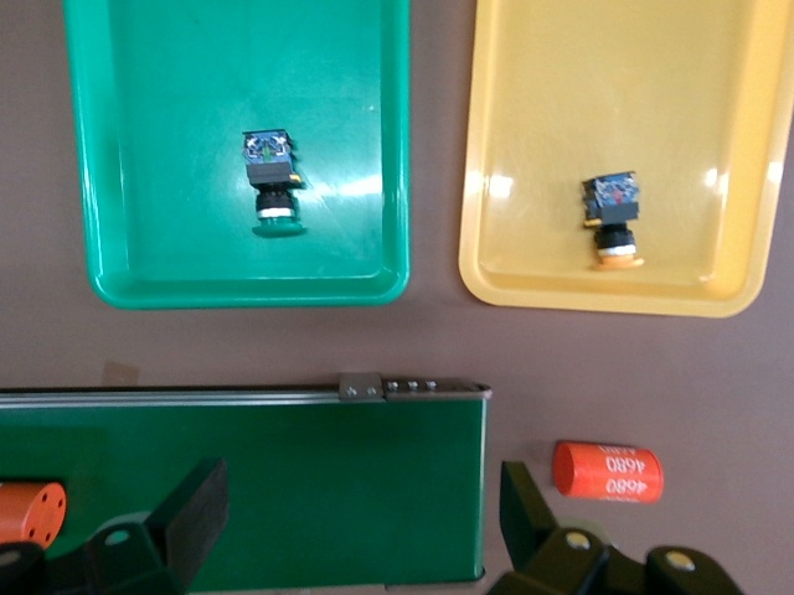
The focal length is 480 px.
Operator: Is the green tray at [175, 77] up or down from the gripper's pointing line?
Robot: Go up.
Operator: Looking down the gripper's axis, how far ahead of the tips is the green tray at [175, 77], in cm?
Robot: 24.5 centimeters along the approach axis.
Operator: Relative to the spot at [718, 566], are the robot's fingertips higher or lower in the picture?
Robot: In the picture, the robot's fingertips appear higher than the spot at [718, 566].
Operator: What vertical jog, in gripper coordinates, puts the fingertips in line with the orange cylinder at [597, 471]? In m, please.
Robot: You'd move 0.116 meters down.
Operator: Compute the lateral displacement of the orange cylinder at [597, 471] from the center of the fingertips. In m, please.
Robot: Something like 0.182 meters to the right.
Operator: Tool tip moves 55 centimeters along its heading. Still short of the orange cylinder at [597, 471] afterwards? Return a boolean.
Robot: false
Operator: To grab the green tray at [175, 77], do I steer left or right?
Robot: Left, that's it.
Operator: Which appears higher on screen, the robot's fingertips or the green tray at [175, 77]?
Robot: The green tray at [175, 77] is higher in the photo.
